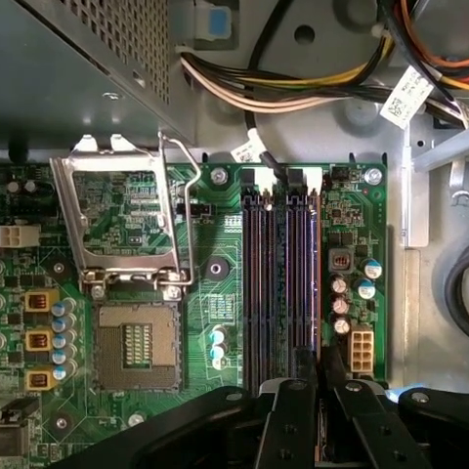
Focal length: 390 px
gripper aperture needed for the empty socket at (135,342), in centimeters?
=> The empty socket at (135,342): about 4.0 centimeters.
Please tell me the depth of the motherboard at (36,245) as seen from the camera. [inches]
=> Estimated at 7.1 inches.
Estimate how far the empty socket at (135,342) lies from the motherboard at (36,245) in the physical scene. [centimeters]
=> My estimate is 6.5 centimeters.
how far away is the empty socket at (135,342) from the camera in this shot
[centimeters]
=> 18.2 centimeters from the camera.
